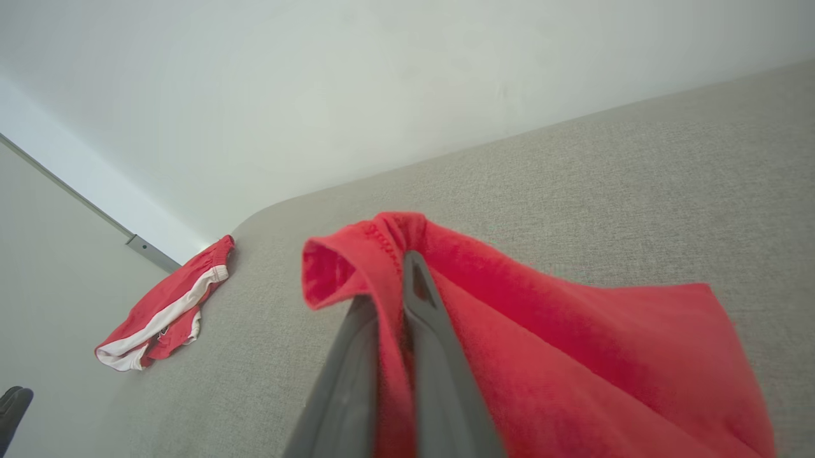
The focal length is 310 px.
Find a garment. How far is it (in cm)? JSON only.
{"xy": [160, 328], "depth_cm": 42.0}
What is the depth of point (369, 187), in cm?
44.9
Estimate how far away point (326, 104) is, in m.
0.576
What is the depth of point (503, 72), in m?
0.456
